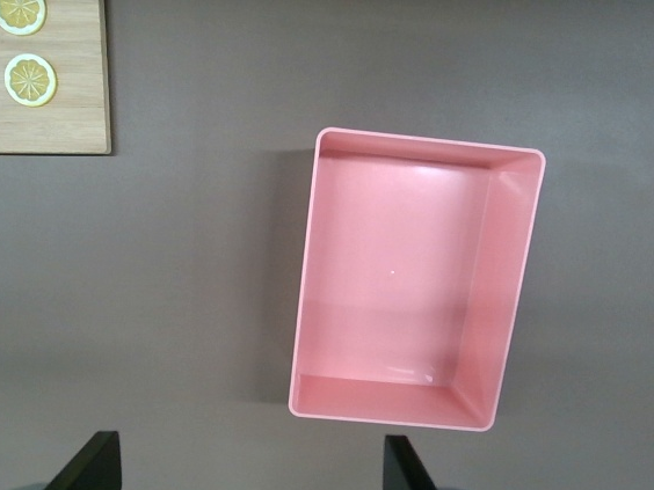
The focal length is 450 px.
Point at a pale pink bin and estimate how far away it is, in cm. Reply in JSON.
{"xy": [503, 290], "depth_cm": 51.3}
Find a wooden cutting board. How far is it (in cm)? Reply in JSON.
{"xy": [4, 126], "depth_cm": 54.1}
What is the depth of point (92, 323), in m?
0.599
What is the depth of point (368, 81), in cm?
54.2
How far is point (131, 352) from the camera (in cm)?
60.6
